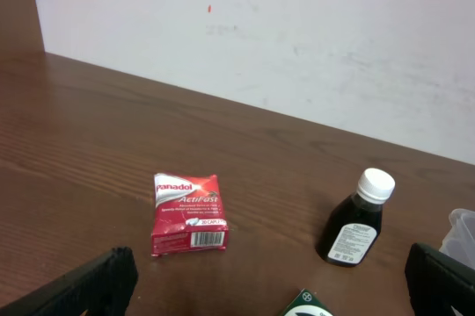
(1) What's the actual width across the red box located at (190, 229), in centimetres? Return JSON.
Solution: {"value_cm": 6.4}
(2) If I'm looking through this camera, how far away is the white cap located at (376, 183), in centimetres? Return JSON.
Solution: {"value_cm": 25.5}
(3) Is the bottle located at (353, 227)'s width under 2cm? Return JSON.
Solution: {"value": false}
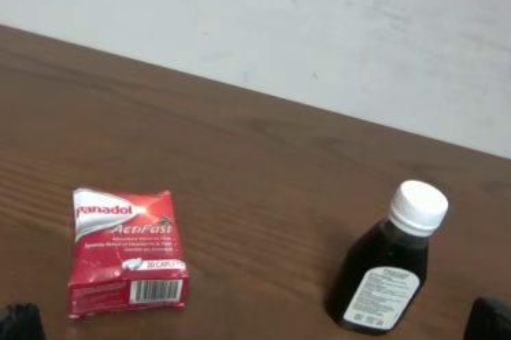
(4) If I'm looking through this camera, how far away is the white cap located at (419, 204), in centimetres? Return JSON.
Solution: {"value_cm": 25.5}
